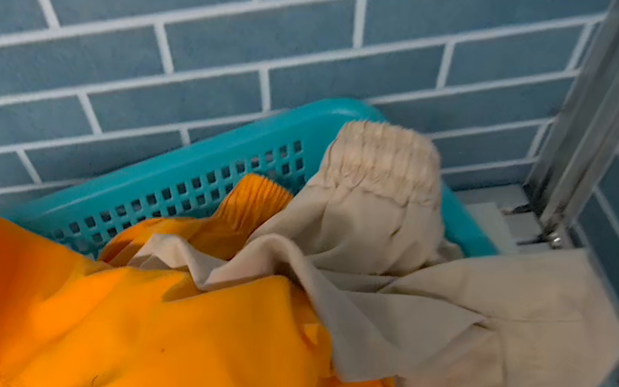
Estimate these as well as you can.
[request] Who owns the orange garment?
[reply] I can't tell from the photo who owns it.
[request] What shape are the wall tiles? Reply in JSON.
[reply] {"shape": "rectangular"}
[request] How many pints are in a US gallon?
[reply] There are 8 pints in a US gallon.
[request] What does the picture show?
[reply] Orange and beige garments with gathered elastic edges are draped over a teal plastic basket against a blue tiled wall.
[request] Guess how far the point at column 138, row 226 is from the lens.
[reply] roughly 34.4 cm
